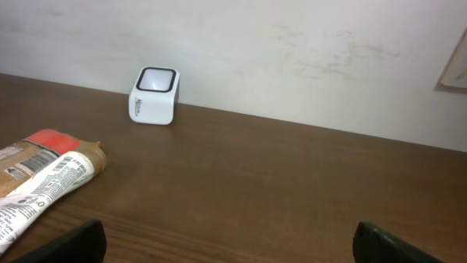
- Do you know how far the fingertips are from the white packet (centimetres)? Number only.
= 27.5
